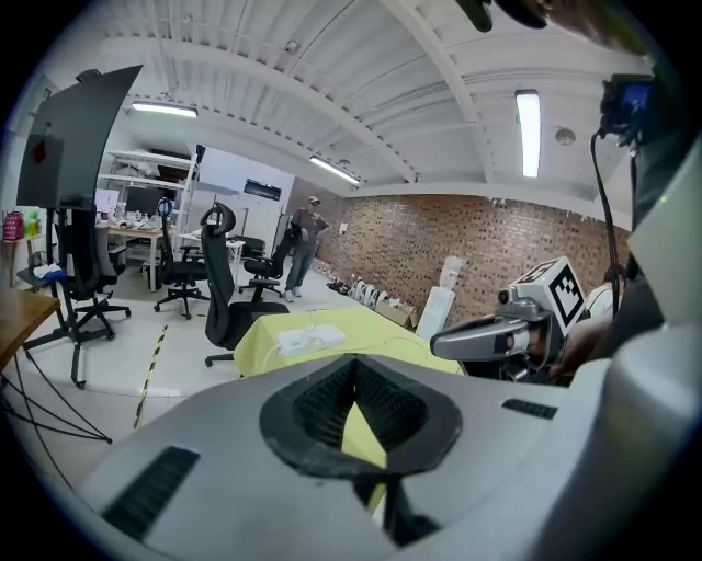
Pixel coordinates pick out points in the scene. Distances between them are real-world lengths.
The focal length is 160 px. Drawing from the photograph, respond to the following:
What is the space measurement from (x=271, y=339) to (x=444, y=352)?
48.8 cm

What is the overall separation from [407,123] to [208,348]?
333.8cm

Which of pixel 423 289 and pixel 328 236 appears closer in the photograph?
pixel 423 289

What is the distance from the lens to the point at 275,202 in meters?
4.143

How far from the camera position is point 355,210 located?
428.9 centimetres

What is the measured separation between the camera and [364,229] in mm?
3975

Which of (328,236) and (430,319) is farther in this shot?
(328,236)

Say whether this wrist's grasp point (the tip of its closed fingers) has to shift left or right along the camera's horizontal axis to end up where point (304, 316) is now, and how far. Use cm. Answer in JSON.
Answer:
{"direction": "left", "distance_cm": 21.3}

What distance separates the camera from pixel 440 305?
2.235 m

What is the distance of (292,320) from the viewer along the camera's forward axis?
0.609m

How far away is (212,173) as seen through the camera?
426.4cm

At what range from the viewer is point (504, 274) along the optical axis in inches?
73.12

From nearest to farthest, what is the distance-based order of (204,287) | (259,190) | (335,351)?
(335,351), (204,287), (259,190)

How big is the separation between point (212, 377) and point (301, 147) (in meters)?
3.987

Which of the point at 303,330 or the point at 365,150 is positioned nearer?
the point at 303,330

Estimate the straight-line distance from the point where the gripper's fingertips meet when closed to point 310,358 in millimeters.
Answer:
401

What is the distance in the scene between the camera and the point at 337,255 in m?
4.671

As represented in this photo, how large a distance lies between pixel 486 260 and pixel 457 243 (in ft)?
1.711

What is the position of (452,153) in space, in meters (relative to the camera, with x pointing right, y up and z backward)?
(1.557, 1.871, -2.014)

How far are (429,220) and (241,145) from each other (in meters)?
4.042

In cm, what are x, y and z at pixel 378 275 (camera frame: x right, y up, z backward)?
(56.7, -4.7, -353.2)

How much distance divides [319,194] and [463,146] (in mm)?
5197

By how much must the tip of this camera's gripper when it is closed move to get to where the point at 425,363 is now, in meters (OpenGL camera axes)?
(0.260, -0.281, -0.430)

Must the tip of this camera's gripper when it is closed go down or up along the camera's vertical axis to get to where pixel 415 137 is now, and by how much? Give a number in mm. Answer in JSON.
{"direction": "up", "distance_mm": 2088}

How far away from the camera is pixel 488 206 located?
2037 millimetres

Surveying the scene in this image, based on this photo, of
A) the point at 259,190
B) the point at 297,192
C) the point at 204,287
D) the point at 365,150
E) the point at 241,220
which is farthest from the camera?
the point at 297,192

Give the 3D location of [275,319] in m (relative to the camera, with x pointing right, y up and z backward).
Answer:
(-0.293, -0.176, -0.584)
